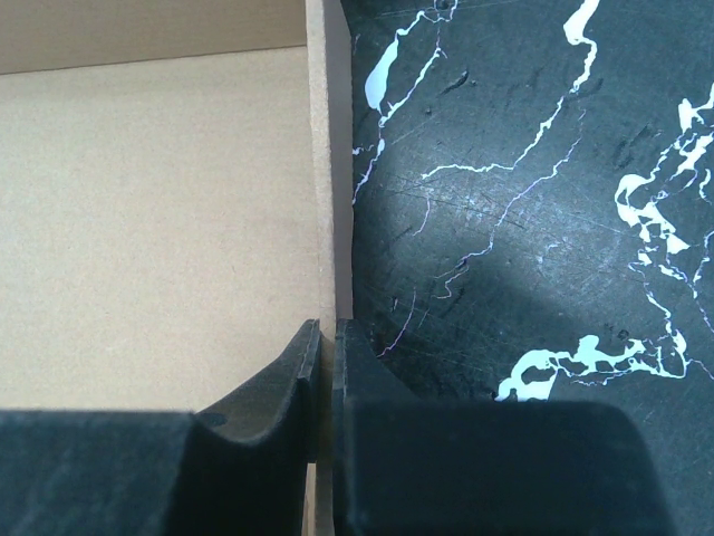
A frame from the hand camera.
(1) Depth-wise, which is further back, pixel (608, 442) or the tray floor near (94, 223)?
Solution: the tray floor near (94, 223)
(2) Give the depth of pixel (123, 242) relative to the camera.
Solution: 0.204 metres
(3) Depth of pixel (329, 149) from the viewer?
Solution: 0.135 metres
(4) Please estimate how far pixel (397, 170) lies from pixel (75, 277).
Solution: 0.146 metres
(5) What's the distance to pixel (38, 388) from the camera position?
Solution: 0.213 metres
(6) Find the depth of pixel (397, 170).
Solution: 0.185 metres
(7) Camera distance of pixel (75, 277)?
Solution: 0.208 metres
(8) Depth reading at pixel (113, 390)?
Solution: 0.206 metres
